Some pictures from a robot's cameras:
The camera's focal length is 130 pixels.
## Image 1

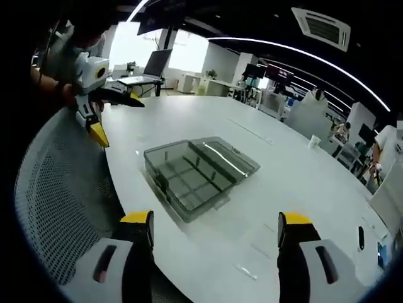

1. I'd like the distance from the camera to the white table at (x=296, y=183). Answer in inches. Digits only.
14.0
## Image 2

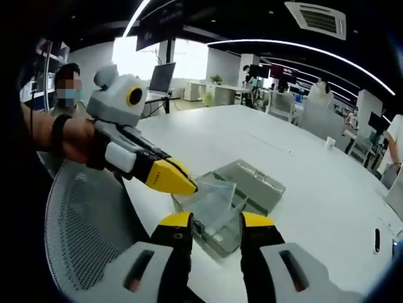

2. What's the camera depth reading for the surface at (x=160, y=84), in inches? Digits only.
32.6
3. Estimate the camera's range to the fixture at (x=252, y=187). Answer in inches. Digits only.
12.3
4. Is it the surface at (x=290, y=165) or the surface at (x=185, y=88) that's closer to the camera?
surface at (x=290, y=165)
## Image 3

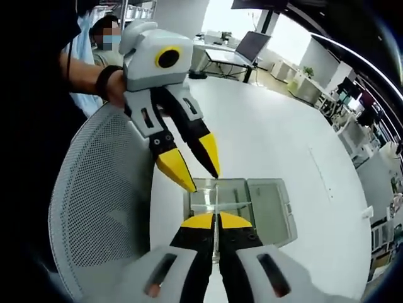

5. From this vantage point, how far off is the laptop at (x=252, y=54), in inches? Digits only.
25.0
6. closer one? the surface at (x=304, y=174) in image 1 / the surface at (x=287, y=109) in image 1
surface at (x=304, y=174) in image 1
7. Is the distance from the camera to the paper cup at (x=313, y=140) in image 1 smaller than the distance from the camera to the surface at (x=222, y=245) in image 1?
no
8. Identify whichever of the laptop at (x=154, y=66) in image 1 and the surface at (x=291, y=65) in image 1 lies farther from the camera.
surface at (x=291, y=65) in image 1
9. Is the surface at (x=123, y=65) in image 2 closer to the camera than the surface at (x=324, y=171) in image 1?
no
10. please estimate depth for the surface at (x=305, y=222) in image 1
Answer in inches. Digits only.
3.0
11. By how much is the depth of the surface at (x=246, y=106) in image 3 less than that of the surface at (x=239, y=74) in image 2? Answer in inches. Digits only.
213.9
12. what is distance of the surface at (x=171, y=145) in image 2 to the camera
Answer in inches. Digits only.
19.0
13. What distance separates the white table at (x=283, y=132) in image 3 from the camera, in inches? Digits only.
19.1
